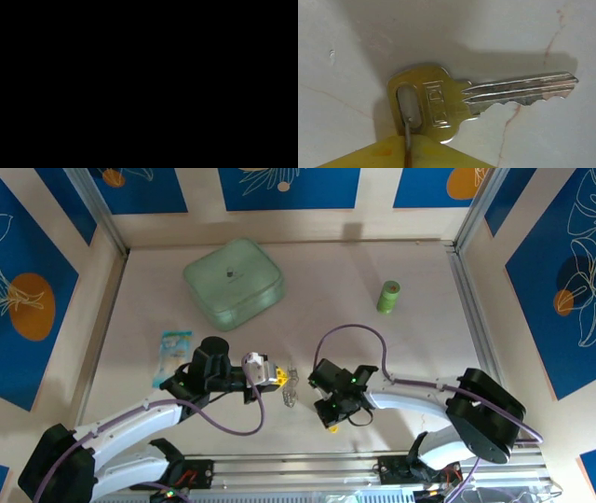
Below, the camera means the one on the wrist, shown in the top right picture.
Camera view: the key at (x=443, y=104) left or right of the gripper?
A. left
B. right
B

